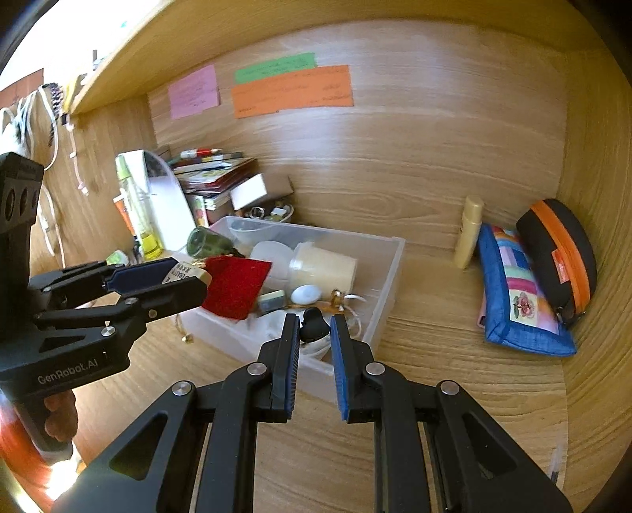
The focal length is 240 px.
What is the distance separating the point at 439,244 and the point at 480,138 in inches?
6.95

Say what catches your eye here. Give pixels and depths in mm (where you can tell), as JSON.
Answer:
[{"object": "yellow tube", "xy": [468, 231], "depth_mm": 265}, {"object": "bin", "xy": [389, 272], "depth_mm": 202}, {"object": "blue pouch", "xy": [518, 296], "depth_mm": 170}, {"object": "eraser", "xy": [186, 273]}]

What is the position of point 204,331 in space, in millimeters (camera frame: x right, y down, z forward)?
(-107, 69, 220)

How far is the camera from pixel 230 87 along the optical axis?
1.056 ft

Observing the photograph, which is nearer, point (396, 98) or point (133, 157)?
point (396, 98)

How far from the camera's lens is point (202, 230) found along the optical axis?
277mm

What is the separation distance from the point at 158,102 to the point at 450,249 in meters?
0.661

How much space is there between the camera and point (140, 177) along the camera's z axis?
29.8cm

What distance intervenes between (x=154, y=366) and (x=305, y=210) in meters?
0.331

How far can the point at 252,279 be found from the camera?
0.735ft

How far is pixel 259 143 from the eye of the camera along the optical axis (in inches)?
14.67

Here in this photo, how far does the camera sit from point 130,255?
41.9cm

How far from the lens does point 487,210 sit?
279 mm

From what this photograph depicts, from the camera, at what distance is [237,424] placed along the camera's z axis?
0.052m

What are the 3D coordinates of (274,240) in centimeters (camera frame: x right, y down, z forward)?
(-5.0, -2.9, 32.4)

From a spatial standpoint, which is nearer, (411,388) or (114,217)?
(411,388)

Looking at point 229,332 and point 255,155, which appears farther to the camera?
point 255,155

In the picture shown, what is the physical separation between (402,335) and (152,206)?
47.3cm
